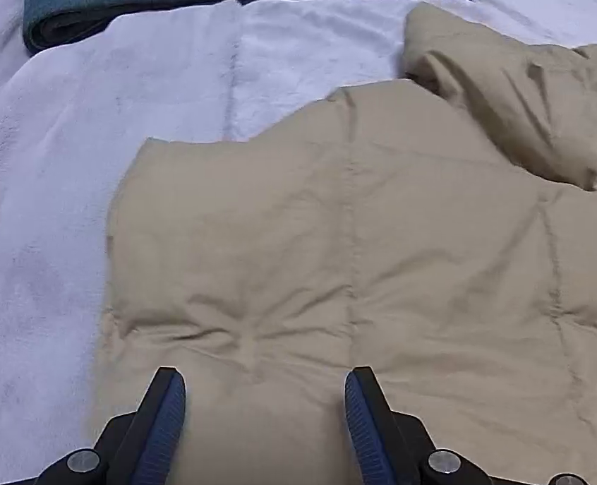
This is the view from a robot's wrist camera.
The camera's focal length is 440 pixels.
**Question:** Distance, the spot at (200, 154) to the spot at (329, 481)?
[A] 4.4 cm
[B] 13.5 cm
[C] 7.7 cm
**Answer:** [B] 13.5 cm

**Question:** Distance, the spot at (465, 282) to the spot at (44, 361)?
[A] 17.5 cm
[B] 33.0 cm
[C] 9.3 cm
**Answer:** [A] 17.5 cm

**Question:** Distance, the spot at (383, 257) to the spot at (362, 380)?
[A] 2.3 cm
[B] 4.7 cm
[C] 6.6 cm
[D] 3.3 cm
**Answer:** [C] 6.6 cm

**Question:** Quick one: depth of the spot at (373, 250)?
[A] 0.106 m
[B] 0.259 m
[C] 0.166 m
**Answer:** [C] 0.166 m

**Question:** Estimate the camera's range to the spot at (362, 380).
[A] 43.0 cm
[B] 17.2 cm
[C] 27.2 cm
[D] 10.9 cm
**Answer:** [D] 10.9 cm

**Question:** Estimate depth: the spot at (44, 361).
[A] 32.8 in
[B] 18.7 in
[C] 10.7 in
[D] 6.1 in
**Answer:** [D] 6.1 in

